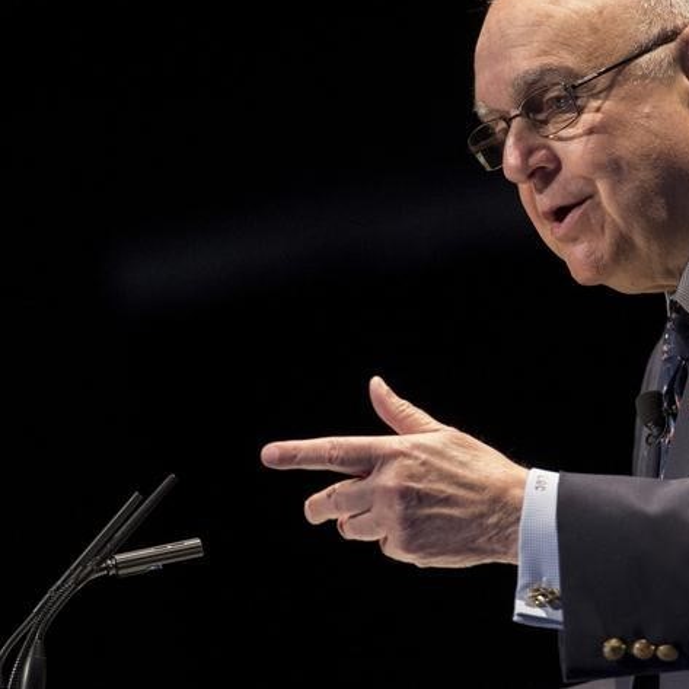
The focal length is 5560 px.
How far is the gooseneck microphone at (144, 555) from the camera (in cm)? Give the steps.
Opposite edges: (97, 570), (204, 548)
Physical size parallel to the image plane ≈ 8.5 cm
Size in the image = √((204 − 97)² + (570 − 548)²) = 109 px
Distance from the camera = focal length × physical size / size in the image = 5560 × 8.5 / 109 = 433.6 cm
